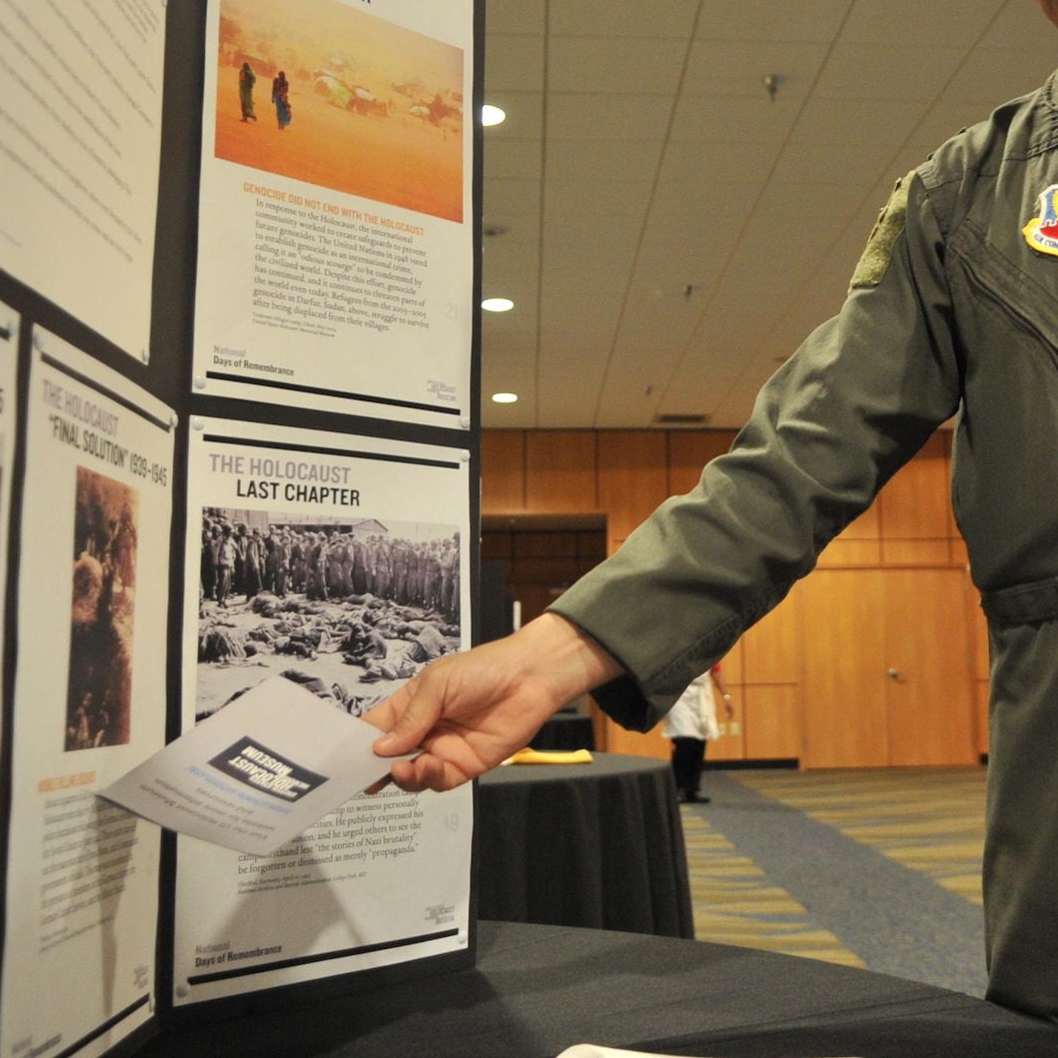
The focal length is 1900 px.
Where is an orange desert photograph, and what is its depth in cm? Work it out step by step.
Pixel: (337, 95)
Edge pixels: (221, 25), (461, 173)
Size in the image = sqrt((461 - 221)^2 + (173 - 25)^2) = 282 px
Actual size: about 23.6 cm
Depth = focal length * actual size / size in the image = 1900 * 23.6 / 282 = 159.0 cm
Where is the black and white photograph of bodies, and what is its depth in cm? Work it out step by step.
Pixel: (321, 604)
Edge pixels: (199, 612), (459, 594)
Size in the image = sqrt((459 - 199)^2 + (612 - 594)^2) = 261 px
Actual size: about 20.9 cm
Depth = focal length * actual size / size in the image = 1900 * 20.9 / 261 = 152.1 cm
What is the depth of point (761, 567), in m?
1.540
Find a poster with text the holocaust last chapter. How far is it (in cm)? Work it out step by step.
Pixel: (345, 638)
Edge pixels: (317, 974), (325, 433)
Size in the image = sqrt((325 - 317)^2 + (974 - 433)^2) = 541 px
Actual size: about 43.0 cm
Depth = focal length * actual size / size in the image = 1900 * 43.0 / 541 = 151.0 cm
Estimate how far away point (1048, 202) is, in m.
1.620
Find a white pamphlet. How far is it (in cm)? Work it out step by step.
Pixel: (255, 770)
Edge pixels: (111, 802), (379, 736)
Size in the image = sqrt((379 - 111)^2 + (802 - 736)^2) = 276 px
Actual size: about 17.3 cm
Depth = focal length * actual size / size in the image = 1900 * 17.3 / 276 = 119.1 cm
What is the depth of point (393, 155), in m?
1.628
